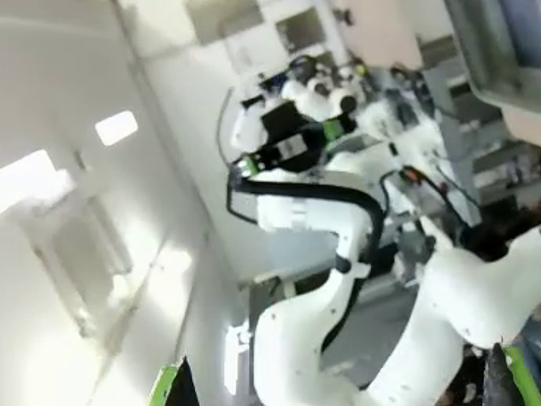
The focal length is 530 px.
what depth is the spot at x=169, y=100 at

5752 mm.

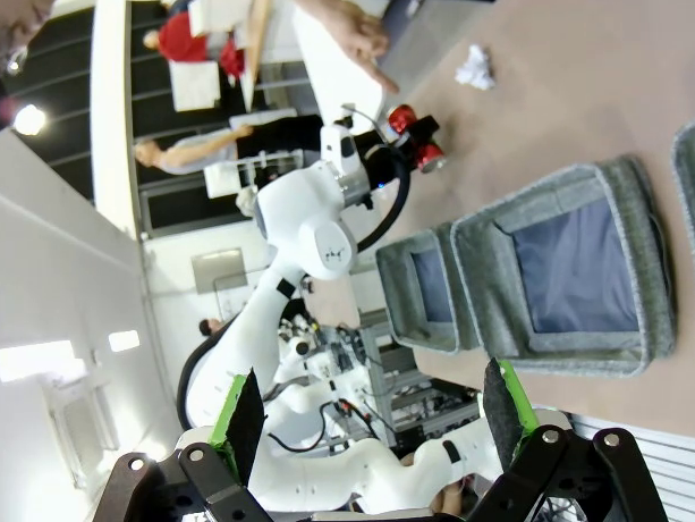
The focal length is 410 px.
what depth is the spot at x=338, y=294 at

2049 mm.

